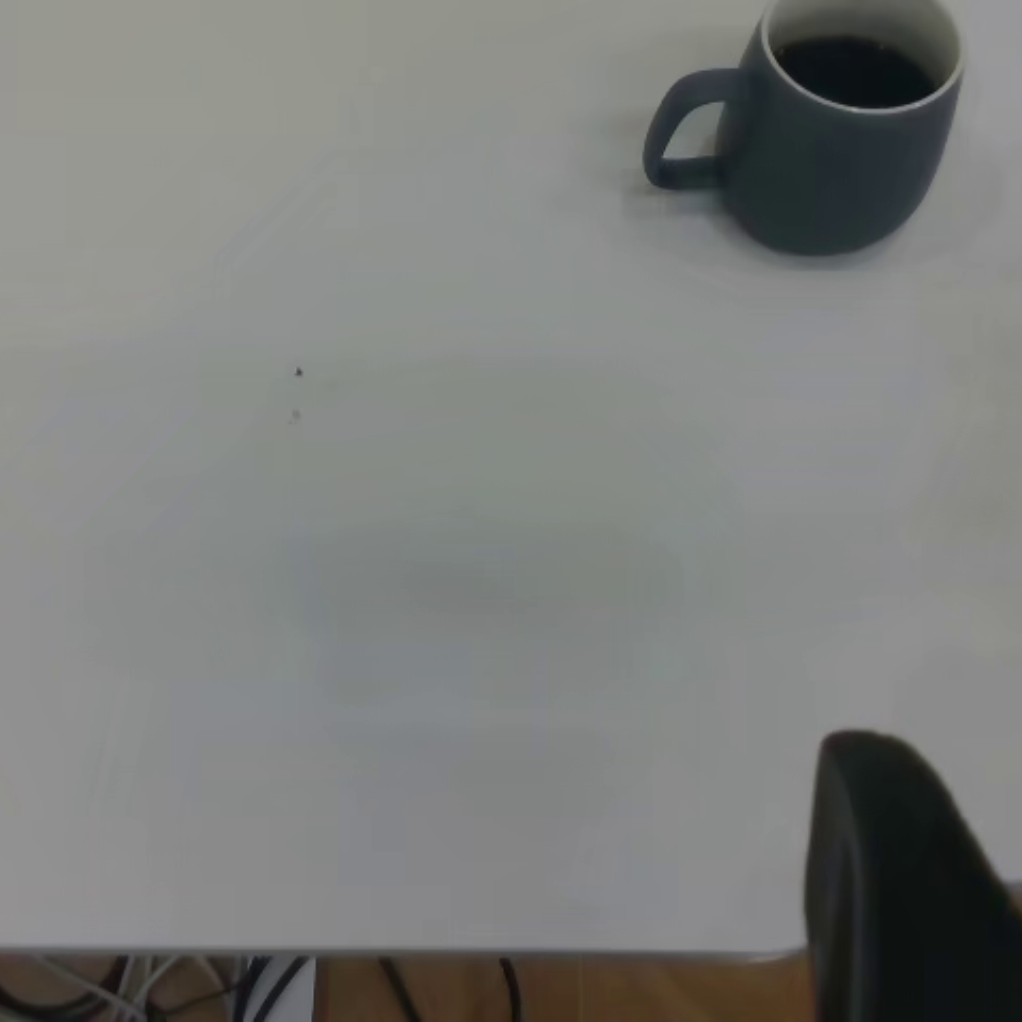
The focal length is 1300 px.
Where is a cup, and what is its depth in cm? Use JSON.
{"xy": [841, 92], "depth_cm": 54.6}
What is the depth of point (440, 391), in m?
0.54
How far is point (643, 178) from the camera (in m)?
0.59
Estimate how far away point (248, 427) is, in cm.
53.6
